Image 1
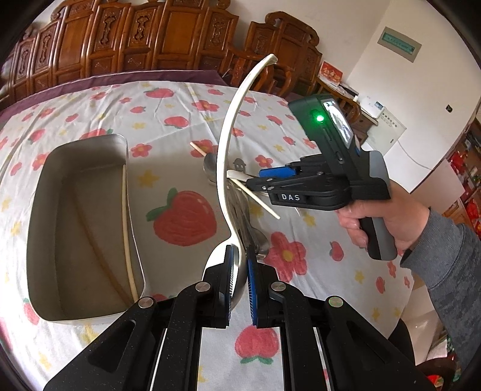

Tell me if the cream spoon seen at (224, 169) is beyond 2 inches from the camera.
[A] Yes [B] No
A
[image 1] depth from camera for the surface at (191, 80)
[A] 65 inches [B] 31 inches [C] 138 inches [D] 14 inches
B
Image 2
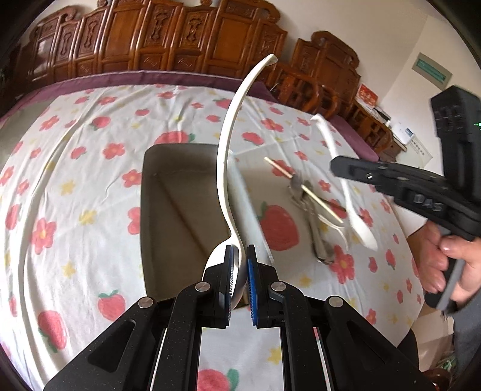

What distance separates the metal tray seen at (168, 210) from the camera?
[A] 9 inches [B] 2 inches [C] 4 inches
A
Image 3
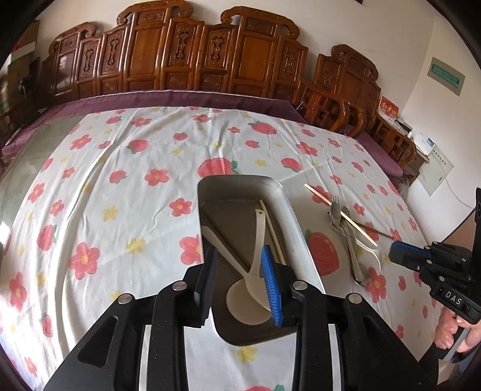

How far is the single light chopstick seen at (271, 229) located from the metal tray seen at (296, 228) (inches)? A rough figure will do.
2 inches
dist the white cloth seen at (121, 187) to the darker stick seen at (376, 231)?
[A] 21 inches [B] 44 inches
A
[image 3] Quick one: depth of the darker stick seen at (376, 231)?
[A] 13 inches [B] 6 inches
A
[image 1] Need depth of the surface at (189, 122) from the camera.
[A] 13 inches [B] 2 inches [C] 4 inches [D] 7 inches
A
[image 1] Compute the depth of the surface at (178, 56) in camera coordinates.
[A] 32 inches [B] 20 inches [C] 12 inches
A
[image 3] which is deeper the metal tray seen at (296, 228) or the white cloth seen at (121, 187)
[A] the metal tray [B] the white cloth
B
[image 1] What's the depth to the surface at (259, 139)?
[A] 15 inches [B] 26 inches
A
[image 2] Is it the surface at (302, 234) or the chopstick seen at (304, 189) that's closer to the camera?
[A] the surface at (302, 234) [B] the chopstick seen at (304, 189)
A
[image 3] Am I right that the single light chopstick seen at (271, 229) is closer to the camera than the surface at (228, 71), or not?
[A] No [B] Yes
B
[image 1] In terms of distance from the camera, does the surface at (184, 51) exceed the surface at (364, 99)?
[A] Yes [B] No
B
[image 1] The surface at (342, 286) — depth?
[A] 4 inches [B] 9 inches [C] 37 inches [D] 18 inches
B
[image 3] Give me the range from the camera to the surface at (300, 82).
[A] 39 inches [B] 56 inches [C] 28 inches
A
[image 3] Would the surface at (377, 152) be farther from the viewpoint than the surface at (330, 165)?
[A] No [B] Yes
B
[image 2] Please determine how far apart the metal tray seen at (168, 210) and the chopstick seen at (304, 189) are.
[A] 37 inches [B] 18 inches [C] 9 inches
C
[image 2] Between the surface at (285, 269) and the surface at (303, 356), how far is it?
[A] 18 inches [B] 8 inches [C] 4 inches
B
